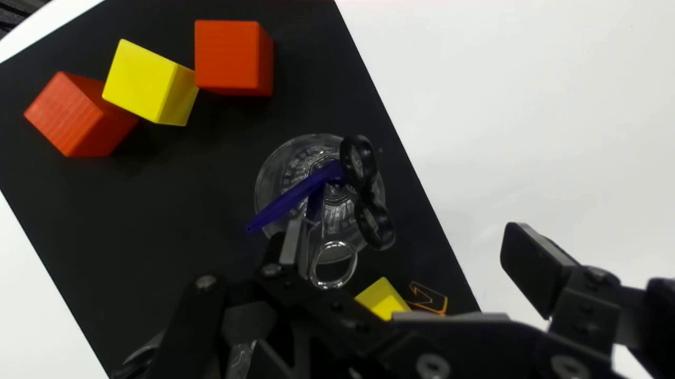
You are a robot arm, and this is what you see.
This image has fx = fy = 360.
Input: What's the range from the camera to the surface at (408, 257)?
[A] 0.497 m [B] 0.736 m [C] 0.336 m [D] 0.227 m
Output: [C]
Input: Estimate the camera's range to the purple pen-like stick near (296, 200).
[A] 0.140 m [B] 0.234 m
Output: [B]
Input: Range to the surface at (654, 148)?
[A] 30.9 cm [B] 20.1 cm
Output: [A]
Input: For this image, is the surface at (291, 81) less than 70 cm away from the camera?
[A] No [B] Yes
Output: [B]
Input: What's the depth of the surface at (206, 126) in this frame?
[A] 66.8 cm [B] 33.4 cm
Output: [B]
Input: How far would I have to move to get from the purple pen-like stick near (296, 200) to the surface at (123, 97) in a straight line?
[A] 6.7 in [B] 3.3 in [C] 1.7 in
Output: [A]
